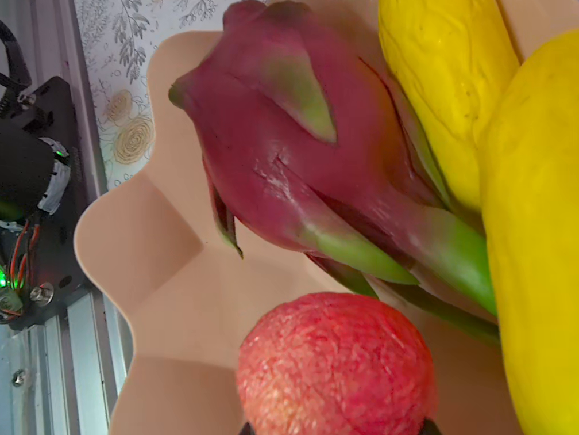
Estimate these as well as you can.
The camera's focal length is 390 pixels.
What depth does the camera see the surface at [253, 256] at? 0.209 metres
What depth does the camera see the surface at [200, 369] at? 0.183 metres
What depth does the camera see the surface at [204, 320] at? 0.197 metres
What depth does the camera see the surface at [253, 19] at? 0.156 metres
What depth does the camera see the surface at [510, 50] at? 0.140 metres
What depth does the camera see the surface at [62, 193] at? 0.313 metres
